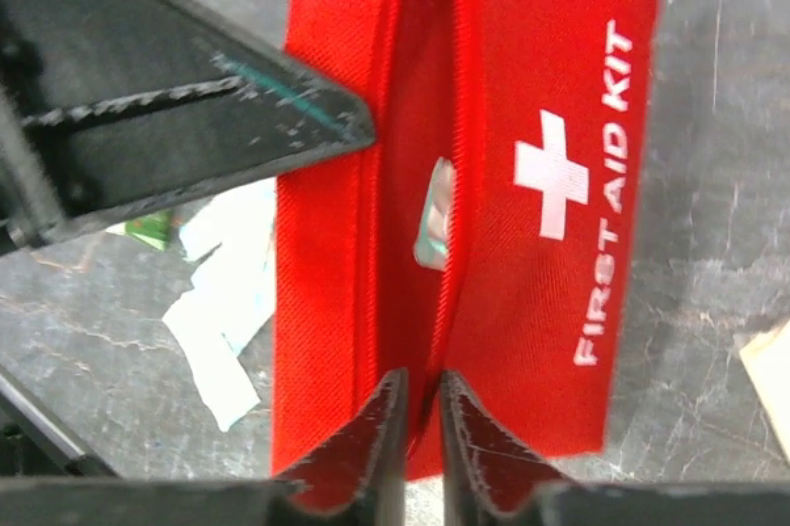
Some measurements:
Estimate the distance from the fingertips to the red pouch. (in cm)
8.3
